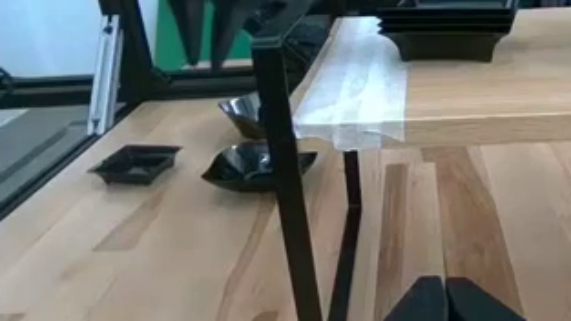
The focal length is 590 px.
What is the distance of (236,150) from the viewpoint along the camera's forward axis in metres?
0.546

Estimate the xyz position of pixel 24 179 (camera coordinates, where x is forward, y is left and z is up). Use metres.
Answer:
(0.618, 0.246, -0.020)

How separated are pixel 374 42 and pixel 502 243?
0.171 meters

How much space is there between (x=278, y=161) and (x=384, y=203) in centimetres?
24.9

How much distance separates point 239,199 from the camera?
51.4cm

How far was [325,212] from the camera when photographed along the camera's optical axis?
47.2 cm

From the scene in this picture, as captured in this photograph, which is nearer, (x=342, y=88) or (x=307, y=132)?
(x=307, y=132)

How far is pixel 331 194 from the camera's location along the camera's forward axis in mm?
496

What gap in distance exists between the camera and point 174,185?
22.05 inches

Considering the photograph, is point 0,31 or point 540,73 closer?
point 540,73

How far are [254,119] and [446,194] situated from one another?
21.9cm

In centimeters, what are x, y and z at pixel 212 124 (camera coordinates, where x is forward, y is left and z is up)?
(69.2, 7.8, 3.9)

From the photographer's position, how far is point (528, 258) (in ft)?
1.220

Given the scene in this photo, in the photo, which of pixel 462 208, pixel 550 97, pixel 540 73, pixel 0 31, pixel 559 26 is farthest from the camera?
pixel 0 31

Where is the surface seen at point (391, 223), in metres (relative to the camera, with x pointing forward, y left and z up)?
(0.439, -0.080, -0.047)

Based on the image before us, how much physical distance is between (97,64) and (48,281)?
0.369 m

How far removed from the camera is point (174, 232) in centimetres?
47.7

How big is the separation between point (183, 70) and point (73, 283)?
45.3cm

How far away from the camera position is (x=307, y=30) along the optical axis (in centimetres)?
28.6

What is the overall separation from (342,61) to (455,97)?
0.267 ft

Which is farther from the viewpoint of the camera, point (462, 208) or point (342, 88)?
point (462, 208)

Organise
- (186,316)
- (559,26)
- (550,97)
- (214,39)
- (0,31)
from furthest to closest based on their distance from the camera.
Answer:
(0,31)
(214,39)
(186,316)
(559,26)
(550,97)

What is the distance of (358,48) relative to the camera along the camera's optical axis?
321 mm
